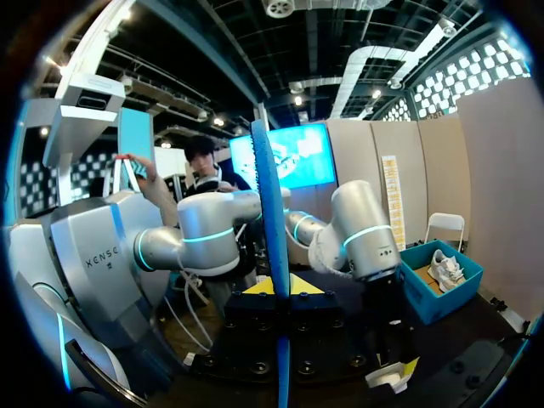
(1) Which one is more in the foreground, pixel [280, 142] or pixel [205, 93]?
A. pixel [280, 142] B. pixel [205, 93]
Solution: A.
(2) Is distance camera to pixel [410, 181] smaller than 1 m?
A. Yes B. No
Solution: B.
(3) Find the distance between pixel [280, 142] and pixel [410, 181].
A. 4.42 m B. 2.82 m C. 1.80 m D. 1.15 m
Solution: C.
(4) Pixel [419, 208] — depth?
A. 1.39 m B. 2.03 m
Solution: B.
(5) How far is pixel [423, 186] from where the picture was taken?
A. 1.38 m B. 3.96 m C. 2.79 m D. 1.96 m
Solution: D.
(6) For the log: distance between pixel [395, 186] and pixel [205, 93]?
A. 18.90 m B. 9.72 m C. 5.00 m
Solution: C.
